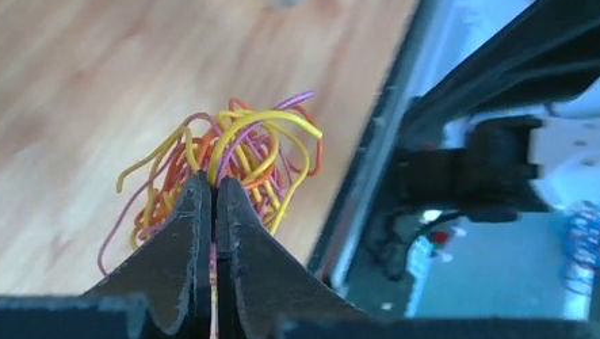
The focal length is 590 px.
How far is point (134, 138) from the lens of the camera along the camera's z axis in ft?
1.304

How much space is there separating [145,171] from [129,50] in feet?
0.282

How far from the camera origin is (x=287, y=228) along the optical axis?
512 millimetres

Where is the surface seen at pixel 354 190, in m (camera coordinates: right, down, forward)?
(0.051, 0.020, 0.592)

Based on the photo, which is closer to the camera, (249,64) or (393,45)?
(249,64)

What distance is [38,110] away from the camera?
1.127ft

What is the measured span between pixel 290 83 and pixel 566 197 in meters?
0.253

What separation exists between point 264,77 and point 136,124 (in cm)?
14.2

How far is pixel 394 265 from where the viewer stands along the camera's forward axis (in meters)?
0.616

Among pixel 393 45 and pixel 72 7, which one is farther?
pixel 393 45

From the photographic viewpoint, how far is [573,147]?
522 millimetres

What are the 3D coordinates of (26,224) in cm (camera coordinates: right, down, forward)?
(-16.4, 3.3, 33.5)

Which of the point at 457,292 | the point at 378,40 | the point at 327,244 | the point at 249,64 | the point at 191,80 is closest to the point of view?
the point at 191,80

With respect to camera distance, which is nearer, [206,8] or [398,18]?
[206,8]

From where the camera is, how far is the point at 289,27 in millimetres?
532

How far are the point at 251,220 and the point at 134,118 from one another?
0.310 m

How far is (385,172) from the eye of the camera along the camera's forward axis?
24.20 inches

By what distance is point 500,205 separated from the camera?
1.838 feet

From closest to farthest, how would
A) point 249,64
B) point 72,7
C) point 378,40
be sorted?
point 72,7
point 249,64
point 378,40

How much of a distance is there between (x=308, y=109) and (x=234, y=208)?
17.08 inches

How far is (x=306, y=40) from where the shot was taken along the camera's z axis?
55.0cm

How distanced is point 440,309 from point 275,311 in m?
0.648

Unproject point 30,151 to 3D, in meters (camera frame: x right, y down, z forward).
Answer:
(-0.164, -0.010, 0.339)
